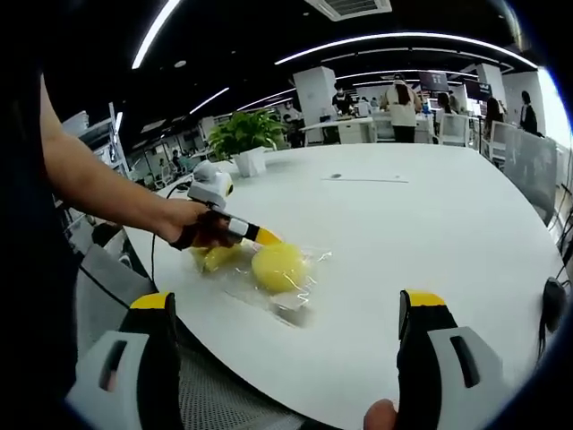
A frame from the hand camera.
(1) Find which of the spot at <282, 255> and the spot at <307, 191> lies farther from the camera. Tell me briefly.
Solution: The spot at <307, 191> is deeper.
(2) Find which of the spot at <298, 278> and the spot at <280, 206> lies farther from the camera. Tell me briefly.
Solution: The spot at <280, 206> is deeper.
(3) Find which of the spot at <153, 121> and the spot at <383, 215> lies farther from the camera. Tell me briefly.
Solution: The spot at <153, 121> is deeper.
(4) In this image, is the spot at <392, 224> over 20 centimeters away from the camera? Return a boolean.
Solution: true
(5) How far is the spot at <307, 191> away from the spot at <280, 206>? Tell me briefly.
Solution: Somewhere around 11 centimeters.
